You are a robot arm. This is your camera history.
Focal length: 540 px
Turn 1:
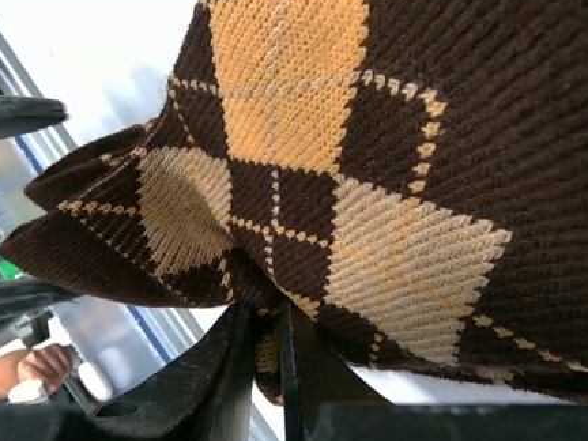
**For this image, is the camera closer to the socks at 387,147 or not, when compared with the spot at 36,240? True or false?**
True.

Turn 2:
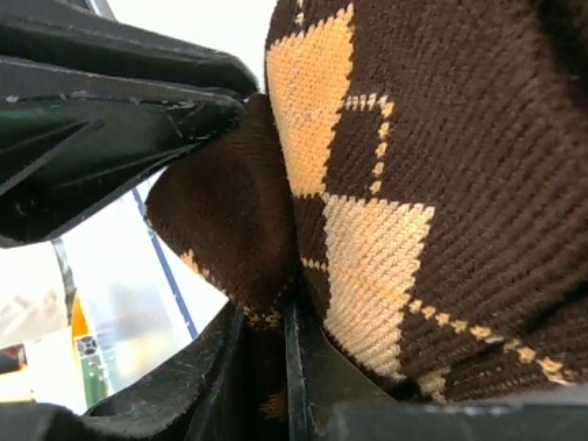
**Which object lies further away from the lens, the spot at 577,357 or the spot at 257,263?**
The spot at 257,263, I'd say.

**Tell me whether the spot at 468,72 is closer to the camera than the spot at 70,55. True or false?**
True.

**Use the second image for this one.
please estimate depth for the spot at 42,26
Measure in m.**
Roughly 0.128 metres from the viewpoint.

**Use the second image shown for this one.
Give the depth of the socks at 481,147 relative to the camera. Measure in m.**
0.071 metres, roughly.

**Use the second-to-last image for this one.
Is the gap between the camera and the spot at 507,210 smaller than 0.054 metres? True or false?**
False.

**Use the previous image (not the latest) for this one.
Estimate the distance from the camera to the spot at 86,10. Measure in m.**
I'd estimate 0.180 metres.

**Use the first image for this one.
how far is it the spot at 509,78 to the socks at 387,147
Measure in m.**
0.022 metres or so.

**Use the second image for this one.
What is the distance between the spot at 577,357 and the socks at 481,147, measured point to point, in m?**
About 0.030 metres, straight-line.

